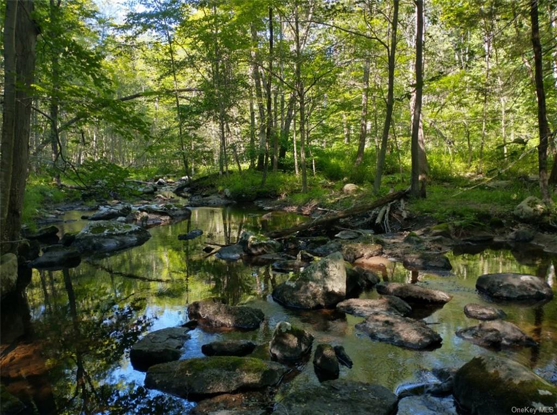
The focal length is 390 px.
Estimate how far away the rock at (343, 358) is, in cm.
494.3
